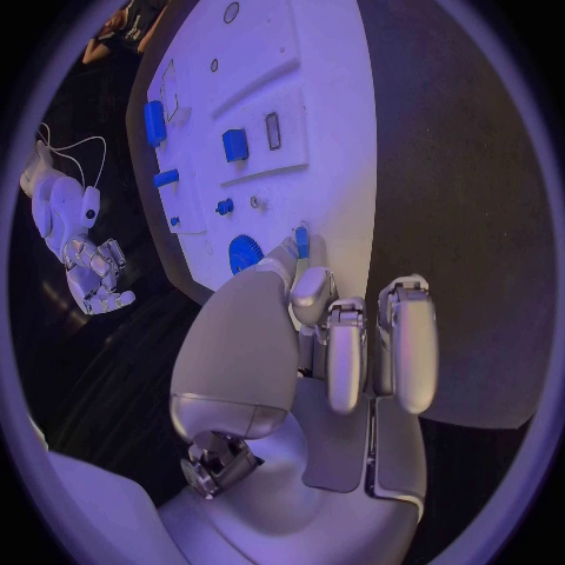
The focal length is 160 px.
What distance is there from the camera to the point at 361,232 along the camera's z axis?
115 millimetres

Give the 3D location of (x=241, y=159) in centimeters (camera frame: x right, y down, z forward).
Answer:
(-4.2, -9.4, 13.3)

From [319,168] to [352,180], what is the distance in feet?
0.087

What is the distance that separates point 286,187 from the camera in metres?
0.133

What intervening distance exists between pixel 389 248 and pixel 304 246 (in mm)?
69

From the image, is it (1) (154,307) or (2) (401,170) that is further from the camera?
(1) (154,307)

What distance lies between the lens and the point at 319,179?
0.114 m

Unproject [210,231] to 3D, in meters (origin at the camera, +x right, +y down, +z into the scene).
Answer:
(-0.117, -0.063, 0.228)

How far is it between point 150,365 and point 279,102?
2.648 feet

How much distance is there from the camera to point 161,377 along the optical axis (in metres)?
0.465

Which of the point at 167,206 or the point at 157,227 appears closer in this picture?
the point at 167,206

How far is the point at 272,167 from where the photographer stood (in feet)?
0.405

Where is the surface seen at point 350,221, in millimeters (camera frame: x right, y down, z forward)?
(51, -38, 117)

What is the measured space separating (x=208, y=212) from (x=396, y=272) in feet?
0.774

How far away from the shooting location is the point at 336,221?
0.123 meters

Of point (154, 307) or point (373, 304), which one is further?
point (154, 307)

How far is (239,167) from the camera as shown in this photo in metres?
0.140

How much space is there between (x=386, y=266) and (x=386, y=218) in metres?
0.033

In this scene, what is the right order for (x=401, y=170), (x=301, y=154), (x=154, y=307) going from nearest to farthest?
(x=401, y=170), (x=301, y=154), (x=154, y=307)

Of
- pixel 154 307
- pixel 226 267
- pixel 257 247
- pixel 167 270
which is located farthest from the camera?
pixel 154 307

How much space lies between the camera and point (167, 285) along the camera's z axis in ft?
3.127

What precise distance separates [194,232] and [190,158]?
96 mm

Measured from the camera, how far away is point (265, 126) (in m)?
0.107
